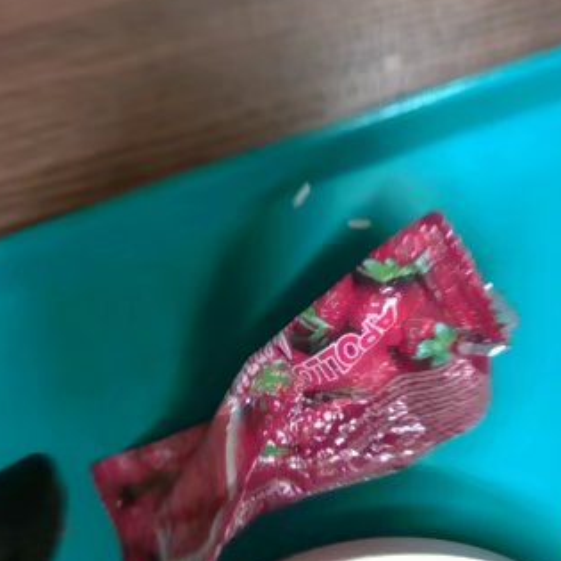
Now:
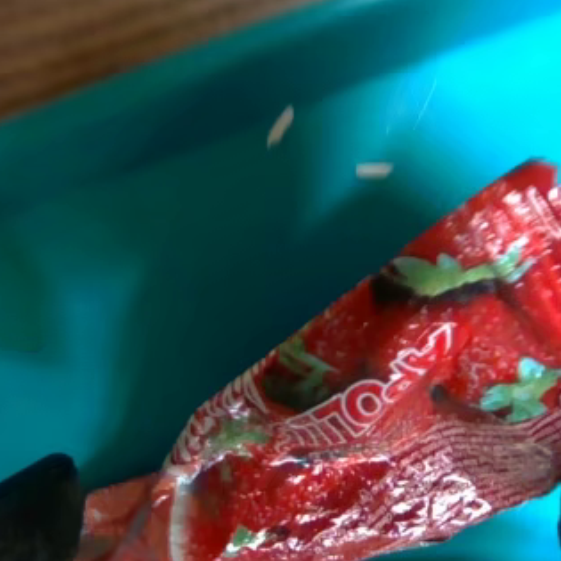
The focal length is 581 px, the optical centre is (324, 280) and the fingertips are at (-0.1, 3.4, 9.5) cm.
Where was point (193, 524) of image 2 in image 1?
[240, 439]
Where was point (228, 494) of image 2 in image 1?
[263, 420]
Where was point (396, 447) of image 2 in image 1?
[370, 392]
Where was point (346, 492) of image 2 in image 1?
[338, 424]
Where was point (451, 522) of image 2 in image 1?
[408, 451]
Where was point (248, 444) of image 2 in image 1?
[277, 387]
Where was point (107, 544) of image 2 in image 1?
[172, 476]
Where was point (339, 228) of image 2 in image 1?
[333, 260]
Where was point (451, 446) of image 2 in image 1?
[406, 393]
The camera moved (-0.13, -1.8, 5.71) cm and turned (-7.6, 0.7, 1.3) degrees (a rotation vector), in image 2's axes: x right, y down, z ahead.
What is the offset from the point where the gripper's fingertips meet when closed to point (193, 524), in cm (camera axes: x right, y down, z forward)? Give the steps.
In image 1: (240, 439)
Lens distortion: small
Without the rotation = (240, 439) rotated by (7.6, -0.7, -1.3) degrees = (238, 361)
Disparity in y = 361 - 524 = -163 px
Pixels from centre = 361 - 280 = 81 px
Depth = (focal length × move down - pixels from centre × move ahead) / disparity = (581 × (-1.8) - 81 × 5.71) / (-163) = (-1045.8 - 462.51) / (-163) = -1508.31 / (-163) = 9.3 cm
Right of the camera = (x - centre x) × depth / focal length = (193 - 324) × 9.3 / 581 = -2.1 cm
Down from the camera = (y - centre y) × depth / focal length = (524 - 280) × 9.3 / 581 = 3.9 cm
From the fingertips = (right, down, depth) - fingertips = (-2.1, 3.9, 9.3) - (-0.1, 3.4, 9.5) = (-2.0, 0.5, -0.2) cm
Between the fingers? maybe
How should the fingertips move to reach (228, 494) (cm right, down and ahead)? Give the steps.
In image 1: (263, 420)
Lens distortion: small
Without the rotation = (263, 420) rotated by (7.6, -0.7, -1.3) degrees = (260, 342)
Disparity in y = 342 - 494 = -152 px
Pixels from centre = 342 - 280 = 62 px
Depth = (focal length × move down - pixels from centre × move ahead) / disparity = (581 × (-1.8) - 62 × 5.71) / (-152) = (-1045.8 - 354.02) / (-152) = -1399.82 / (-152) = 9.2 cm
Right of the camera = (x - centre x) × depth / focal length = (228 - 324) × 9.2 / 581 = -1.5 cm
Down from the camera = (y - centre y) × depth / focal length = (494 - 280) × 9.2 / 581 = 3.4 cm
From the fingertips = (right, down, depth) - fingertips = (-1.5, 3.4, 9.2) - (-0.1, 3.4, 9.5) = (-1.4, 0.0, -0.3) cm
Between the fingers? yes
